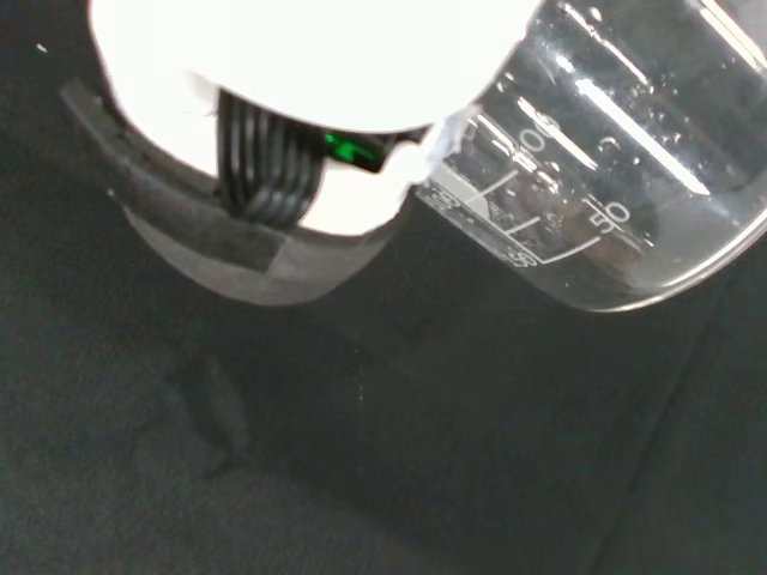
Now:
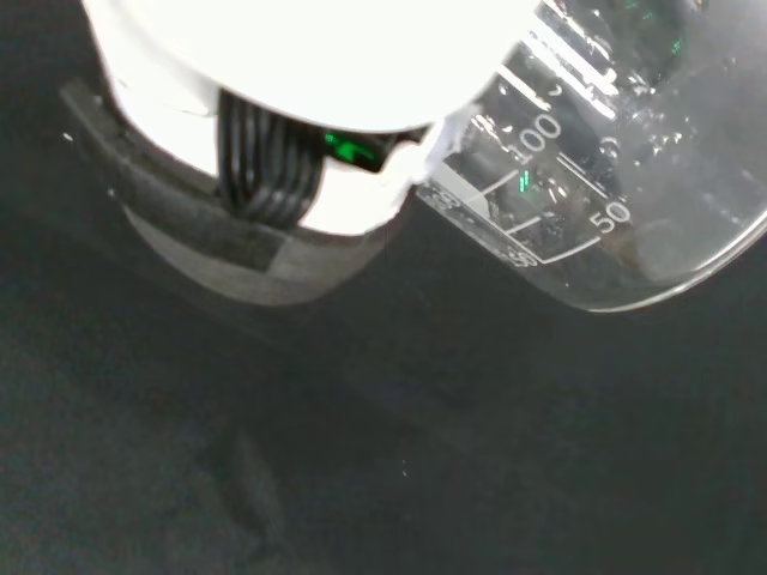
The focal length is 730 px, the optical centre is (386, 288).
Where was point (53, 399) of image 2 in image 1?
[25, 318]
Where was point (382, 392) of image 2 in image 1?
[344, 322]
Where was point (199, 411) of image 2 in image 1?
[171, 334]
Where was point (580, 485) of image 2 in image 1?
[510, 409]
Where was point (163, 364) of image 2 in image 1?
[136, 288]
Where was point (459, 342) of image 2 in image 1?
[417, 278]
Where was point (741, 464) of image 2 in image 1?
[644, 393]
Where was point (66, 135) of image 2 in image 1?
[38, 46]
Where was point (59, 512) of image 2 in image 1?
[32, 427]
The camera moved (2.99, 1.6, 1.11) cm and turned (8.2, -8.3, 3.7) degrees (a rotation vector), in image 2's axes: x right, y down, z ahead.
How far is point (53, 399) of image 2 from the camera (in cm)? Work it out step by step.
Same point in image 1: (25, 318)
Lens distortion: small
Corrected for the turn = (25, 318) rotated by (-8.2, 8.3, -3.7) degrees = (149, 438)
Parallax in x = 149 - 53 = 96 px
Pixels from centre = 149 - 386 = -237 px
Depth = (focal length * move right - pixels from centre * move ahead) / parallax = (730 * 2.99 - (-237) * 1.11) / 96 = (2182.7 - (-263.07)) / 96 = 2445.77 / 96 = 25.5 cm
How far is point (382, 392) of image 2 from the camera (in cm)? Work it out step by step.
Same point in image 1: (344, 322)
Lens distortion: small
Corrected for the turn = (344, 322) rotated by (-8.2, 8.3, -3.7) degrees = (456, 428)
Parallax in x = 456 - 382 = 74 px
Pixels from centre = 456 - 386 = 70 px
Depth = (focal length * move right - pixels from centre * move ahead) / parallax = (730 * 2.99 - 70 * 1.11) / 74 = (2182.7 - 77.7) / 74 = 2105 / 74 = 28.4 cm
